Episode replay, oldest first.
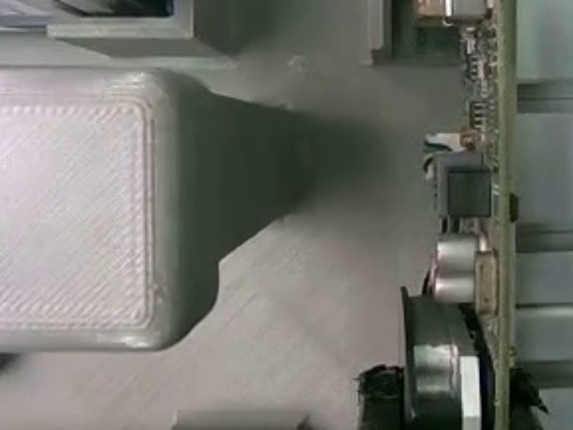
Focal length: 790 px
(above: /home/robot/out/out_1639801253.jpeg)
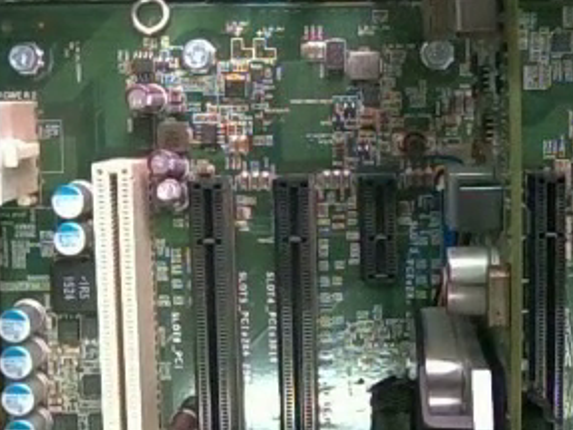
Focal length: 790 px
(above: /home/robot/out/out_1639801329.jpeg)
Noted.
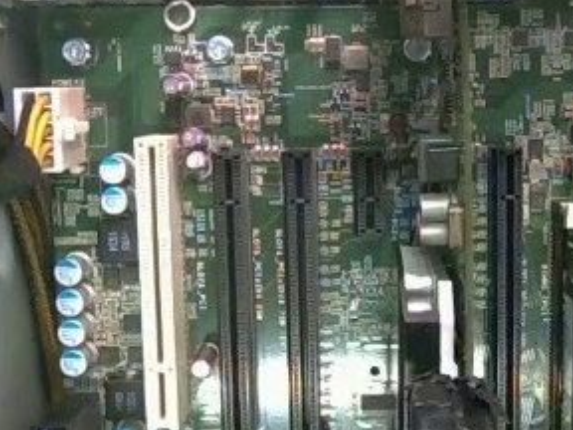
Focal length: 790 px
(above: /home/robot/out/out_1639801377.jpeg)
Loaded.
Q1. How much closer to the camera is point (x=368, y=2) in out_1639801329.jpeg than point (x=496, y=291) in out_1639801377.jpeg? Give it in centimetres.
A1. 4.4cm

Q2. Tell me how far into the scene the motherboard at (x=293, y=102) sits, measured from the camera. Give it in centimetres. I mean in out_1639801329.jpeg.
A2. 19.2cm

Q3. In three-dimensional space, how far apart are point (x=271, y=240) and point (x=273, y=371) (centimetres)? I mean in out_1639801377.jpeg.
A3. 4.0cm

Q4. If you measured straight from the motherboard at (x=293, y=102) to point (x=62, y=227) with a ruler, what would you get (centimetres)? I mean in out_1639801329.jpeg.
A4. 6.2cm

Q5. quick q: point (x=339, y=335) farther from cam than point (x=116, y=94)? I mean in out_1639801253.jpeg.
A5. yep

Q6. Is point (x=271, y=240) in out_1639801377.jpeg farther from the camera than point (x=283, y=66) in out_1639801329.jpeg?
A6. yep

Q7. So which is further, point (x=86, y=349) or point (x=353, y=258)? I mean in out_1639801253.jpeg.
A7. point (x=353, y=258)

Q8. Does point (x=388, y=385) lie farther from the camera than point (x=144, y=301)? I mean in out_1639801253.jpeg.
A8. yep

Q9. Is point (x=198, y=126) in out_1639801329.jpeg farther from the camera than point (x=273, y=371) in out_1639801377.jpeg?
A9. nope

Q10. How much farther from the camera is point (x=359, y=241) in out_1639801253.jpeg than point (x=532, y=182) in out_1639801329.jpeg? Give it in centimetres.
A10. 3.4cm

